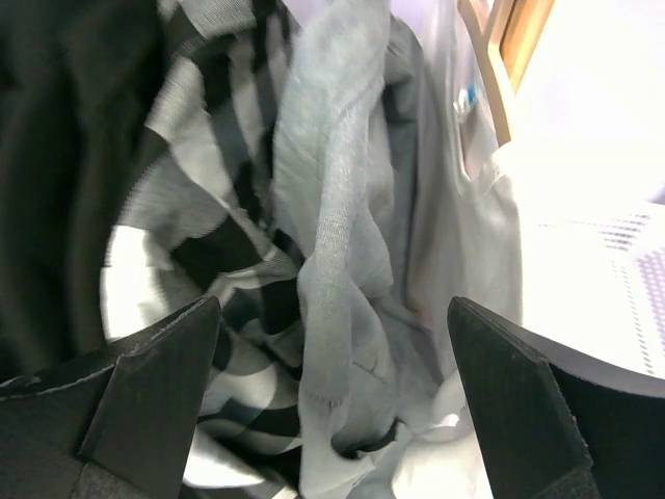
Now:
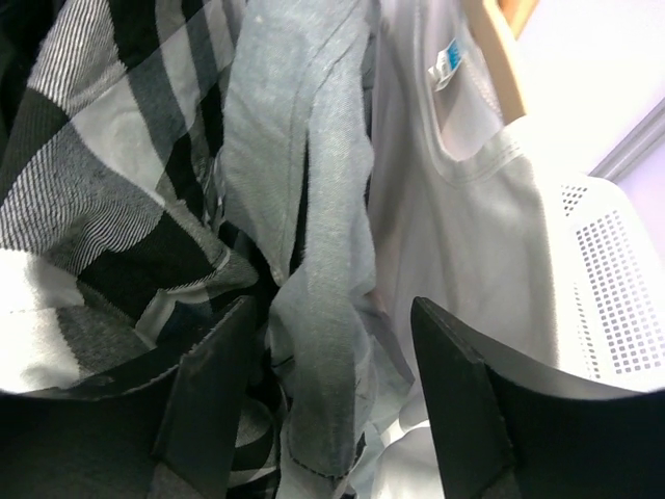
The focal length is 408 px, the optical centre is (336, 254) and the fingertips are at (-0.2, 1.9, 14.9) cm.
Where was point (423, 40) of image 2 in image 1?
[453, 79]
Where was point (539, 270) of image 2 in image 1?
[515, 268]
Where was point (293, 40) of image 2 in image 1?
[319, 92]
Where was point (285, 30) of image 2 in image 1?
[313, 86]
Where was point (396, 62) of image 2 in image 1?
[434, 98]
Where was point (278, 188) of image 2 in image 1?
[311, 199]
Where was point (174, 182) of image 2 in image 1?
[239, 195]
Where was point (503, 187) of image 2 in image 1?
[495, 201]
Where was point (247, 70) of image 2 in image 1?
[289, 113]
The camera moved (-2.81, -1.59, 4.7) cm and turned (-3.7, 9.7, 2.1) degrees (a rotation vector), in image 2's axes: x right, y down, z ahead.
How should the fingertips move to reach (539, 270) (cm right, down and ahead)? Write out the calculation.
Match in image 1: (515, 268)
Lens distortion: small
Corrected for the turn = (515, 268) rotated by (3.7, -9.7, -2.1) degrees = (438, 237)
Parallax in x = 438 − 539 = -101 px
Pixels from centre = 438 − 336 = 102 px
Depth = (focal length × move right − pixels from centre × move ahead) ÷ parallax = (408 × (-2.81) − 102 × 4.7) ÷ (-101) = (-1146.48 − 479.4) ÷ (-101) = -1625.88 ÷ (-101) = 16.1 cm
Right of the camera = (x − centre x) × depth ÷ focal length = (539 − 336) × 16.1 ÷ 408 = 8.0 cm
Down from the camera = (y − centre y) × depth ÷ focal length = (270 − 254) × 16.1 ÷ 408 = 0.6 cm
From the fingertips = (right, down, depth) − fingertips = (8.0, 0.6, 16.1) − (-0.2, 1.9, 14.9) = (8.2, -1.3, 1.2) cm
Between the fingers? no
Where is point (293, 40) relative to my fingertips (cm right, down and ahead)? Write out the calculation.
Match in image 1: (319, 92)
Lens distortion: small
Corrected for the turn = (319, 92) rotated by (3.7, -9.7, -2.1) degrees = (240, 58)
Parallax in x = 240 − 293 = -53 px
Pixels from centre = 240 − 336 = -96 px
Depth = (focal length × move right − pixels from centre × move ahead) ÷ parallax = (408 × (-2.81) − (-96) × 4.7) ÷ (-53) = (-1146.48 − (-451.2)) ÷ (-53) = -695.28 ÷ (-53) = 13.1 cm
Right of the camera = (x − centre x) × depth ÷ focal length = (293 − 336) × 13.1 ÷ 408 = -1.4 cm
Down from the camera = (y − centre y) × depth ÷ focal length = (40 − 254) × 13.1 ÷ 408 = -6.9 cm
From the fingertips = (right, down, depth) − fingertips = (-1.4, -6.9, 13.1) − (-0.2, 1.9, 14.9) = (-1.2, -8.8, -1.8) cm
Between the fingers? no
